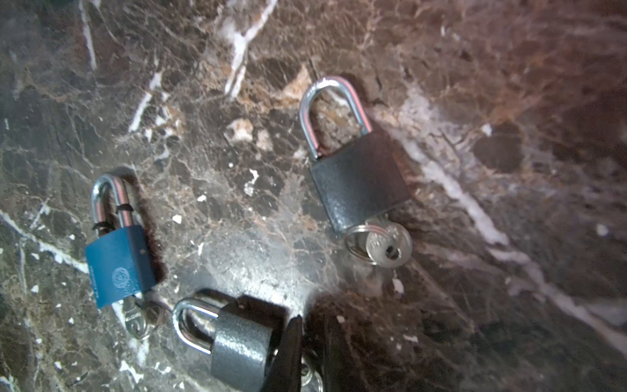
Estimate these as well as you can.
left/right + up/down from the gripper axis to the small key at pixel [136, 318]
3.9 inches to the left; 0.9 inches down
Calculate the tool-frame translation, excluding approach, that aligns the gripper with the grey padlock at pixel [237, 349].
1.2 inches to the left; 0.4 inches down
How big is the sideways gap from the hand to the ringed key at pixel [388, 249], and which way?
1.2 inches to the right
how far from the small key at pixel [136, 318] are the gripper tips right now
~4.1 inches
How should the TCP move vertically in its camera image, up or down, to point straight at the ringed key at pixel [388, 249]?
up
